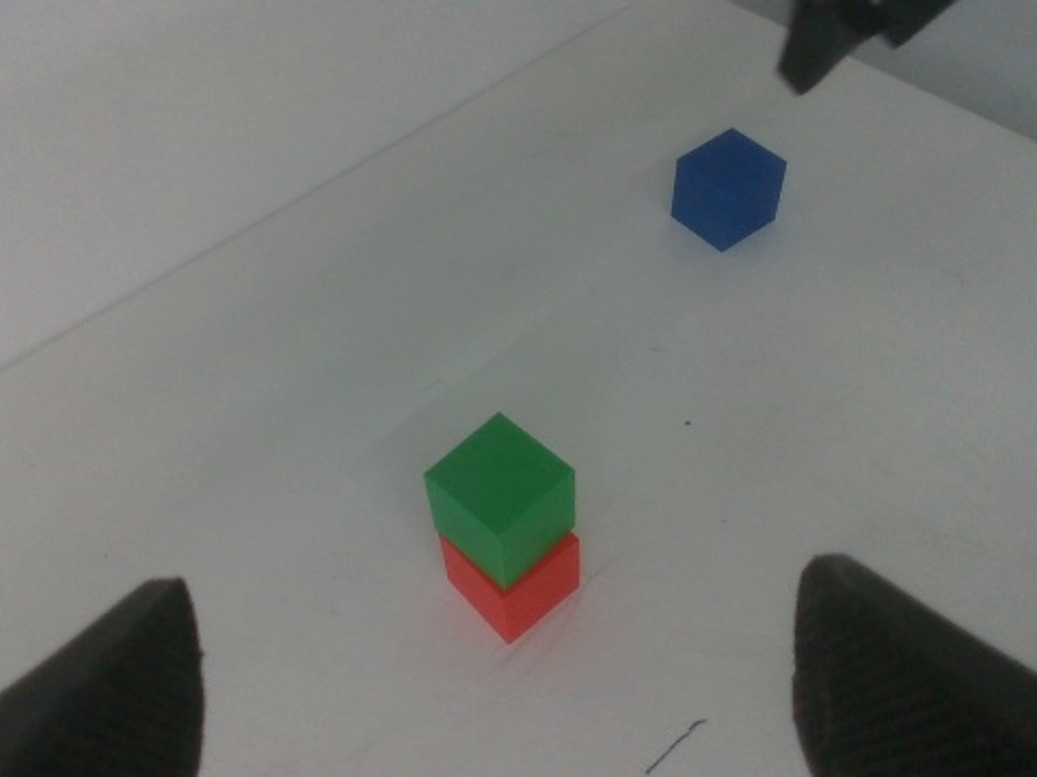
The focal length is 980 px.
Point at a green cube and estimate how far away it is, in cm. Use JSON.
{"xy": [502, 484], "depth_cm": 45.2}
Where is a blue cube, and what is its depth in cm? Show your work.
Pixel: (726, 191)
Edge pixels: (683, 156), (771, 219)
Span in the image = √((771 − 683)² + (219 − 156)²) = 108 px
Physical span ≈ 7.6 cm
Depth = focal length × physical span / span in the image = 980 × 7.6 / 108 = 69.0 cm
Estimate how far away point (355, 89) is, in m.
0.736
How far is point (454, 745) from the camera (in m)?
0.484
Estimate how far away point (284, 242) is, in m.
0.746
